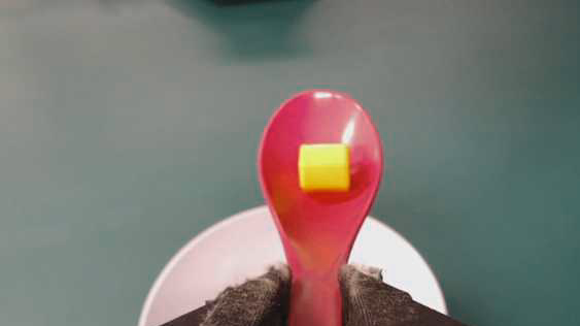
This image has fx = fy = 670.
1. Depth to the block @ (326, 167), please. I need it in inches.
around 7.0 in
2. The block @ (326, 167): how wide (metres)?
around 0.014 m
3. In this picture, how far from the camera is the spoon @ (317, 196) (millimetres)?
around 176 mm
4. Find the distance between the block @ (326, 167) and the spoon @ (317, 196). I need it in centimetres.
around 0.8 cm
